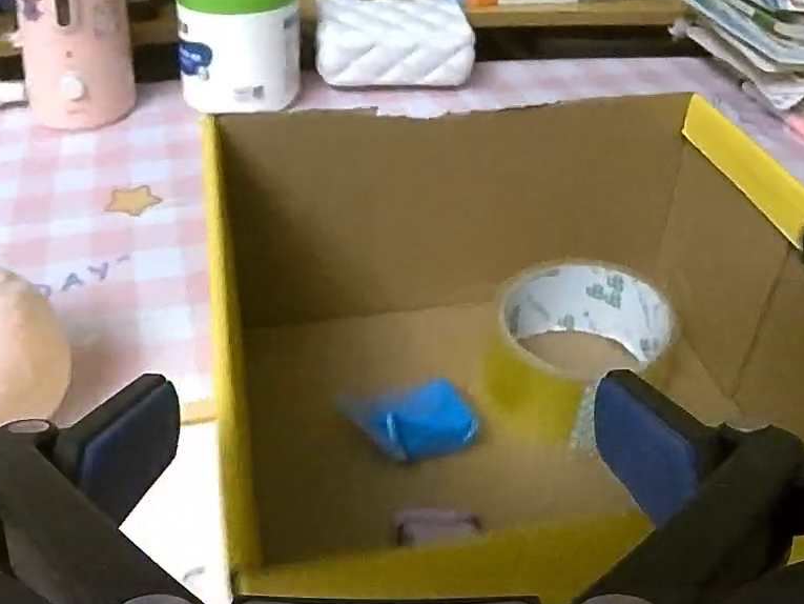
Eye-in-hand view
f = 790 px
<question>If a printed copy of the photo were rotated by 180 degrees twice, where would the tape roll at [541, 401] be, right or left?</question>
<answer>Right</answer>
<question>Which half of the picture would contain the tape roll, left or right, after a flip that keeps the left and right edges where they are?</question>
<answer>Right</answer>
